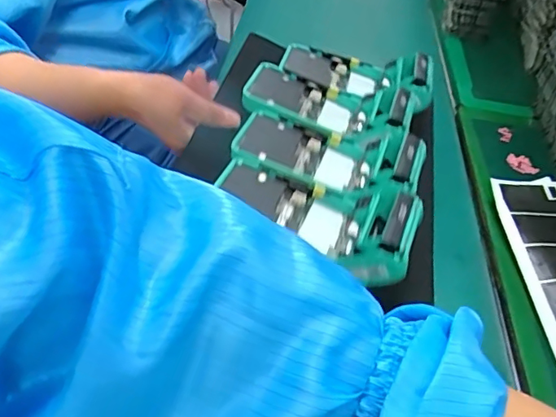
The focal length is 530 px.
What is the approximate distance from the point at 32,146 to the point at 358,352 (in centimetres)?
16.7

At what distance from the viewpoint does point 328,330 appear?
24.2 cm

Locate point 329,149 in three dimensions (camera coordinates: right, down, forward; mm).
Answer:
(52, -60, 535)

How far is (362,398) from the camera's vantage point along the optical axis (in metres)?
0.24

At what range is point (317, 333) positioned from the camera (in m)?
0.24

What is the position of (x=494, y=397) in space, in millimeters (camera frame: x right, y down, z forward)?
(92, 80, 222)

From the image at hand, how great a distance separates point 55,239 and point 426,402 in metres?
0.16

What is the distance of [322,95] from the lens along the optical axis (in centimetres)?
59.0

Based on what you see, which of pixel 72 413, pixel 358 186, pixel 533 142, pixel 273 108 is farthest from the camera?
pixel 533 142

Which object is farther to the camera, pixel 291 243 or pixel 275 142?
pixel 275 142

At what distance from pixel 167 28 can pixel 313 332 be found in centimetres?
68.2

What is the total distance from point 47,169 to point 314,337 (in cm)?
13.3

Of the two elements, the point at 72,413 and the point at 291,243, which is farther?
the point at 291,243

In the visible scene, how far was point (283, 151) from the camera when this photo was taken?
0.53 m

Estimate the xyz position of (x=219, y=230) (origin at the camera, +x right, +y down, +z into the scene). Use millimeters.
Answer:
(-27, 10, 248)

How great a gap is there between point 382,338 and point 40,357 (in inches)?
6.06

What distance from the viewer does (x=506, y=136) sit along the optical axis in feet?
2.03

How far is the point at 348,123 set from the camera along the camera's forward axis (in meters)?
0.58

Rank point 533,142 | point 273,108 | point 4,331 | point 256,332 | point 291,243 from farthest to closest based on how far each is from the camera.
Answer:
1. point 533,142
2. point 273,108
3. point 291,243
4. point 256,332
5. point 4,331

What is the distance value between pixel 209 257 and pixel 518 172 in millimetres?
451

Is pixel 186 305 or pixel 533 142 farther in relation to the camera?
pixel 533 142

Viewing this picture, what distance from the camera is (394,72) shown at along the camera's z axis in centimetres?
62.1

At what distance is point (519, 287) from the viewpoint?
455mm
